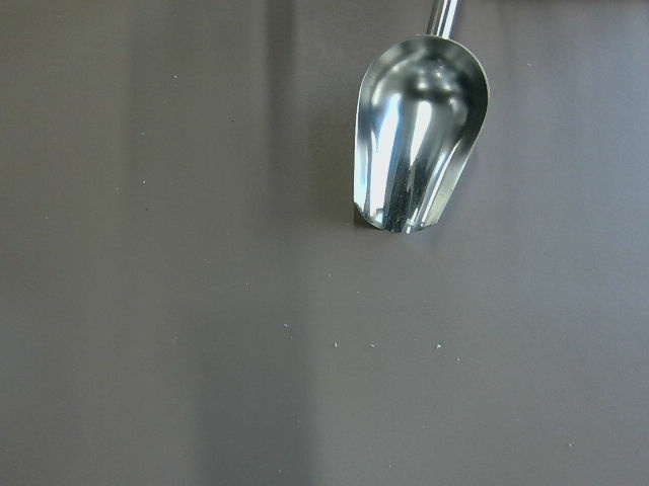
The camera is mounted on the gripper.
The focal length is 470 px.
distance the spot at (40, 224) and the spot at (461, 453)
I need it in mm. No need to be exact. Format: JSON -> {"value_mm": 390}
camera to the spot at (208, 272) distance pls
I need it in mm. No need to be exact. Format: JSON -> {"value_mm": 384}
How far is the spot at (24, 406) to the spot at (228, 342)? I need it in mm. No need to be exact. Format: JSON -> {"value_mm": 174}
